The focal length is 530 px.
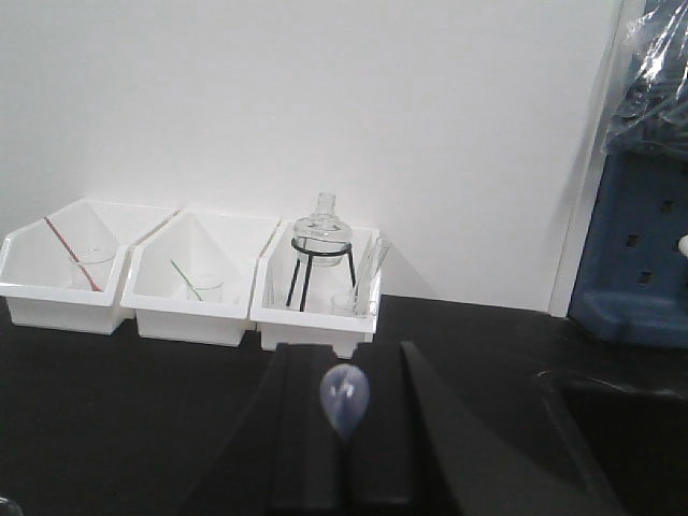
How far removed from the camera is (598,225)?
79.0cm

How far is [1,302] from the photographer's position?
2.386ft

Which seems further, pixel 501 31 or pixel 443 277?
pixel 443 277

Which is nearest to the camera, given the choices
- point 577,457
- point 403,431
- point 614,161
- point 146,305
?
point 403,431

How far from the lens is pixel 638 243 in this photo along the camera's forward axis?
2.591 ft

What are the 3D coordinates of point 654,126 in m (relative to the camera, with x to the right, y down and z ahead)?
(0.398, -0.148, 0.682)

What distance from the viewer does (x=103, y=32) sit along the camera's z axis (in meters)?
0.753

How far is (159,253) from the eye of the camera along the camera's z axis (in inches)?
28.02

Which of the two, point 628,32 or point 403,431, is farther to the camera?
point 628,32

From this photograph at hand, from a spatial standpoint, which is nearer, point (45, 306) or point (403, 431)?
point (403, 431)

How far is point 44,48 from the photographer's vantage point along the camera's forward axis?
76.4 centimetres

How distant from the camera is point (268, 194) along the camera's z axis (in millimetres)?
824

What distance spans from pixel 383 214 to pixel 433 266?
120 millimetres

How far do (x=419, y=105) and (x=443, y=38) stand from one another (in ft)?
0.312

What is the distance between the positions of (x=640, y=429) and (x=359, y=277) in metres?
0.375

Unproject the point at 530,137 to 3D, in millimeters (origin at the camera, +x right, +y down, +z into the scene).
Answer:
(274, -153, 776)

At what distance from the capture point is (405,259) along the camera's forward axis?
0.850 metres

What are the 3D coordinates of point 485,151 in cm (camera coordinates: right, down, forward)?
(21.1, -13.5, 78.6)

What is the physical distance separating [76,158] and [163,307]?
33.5 cm

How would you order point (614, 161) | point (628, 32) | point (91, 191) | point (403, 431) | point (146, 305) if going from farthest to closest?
point (91, 191)
point (614, 161)
point (628, 32)
point (146, 305)
point (403, 431)

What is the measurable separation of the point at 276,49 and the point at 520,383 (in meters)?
0.554

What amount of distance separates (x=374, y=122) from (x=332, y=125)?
0.203ft

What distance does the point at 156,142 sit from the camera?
0.803 metres
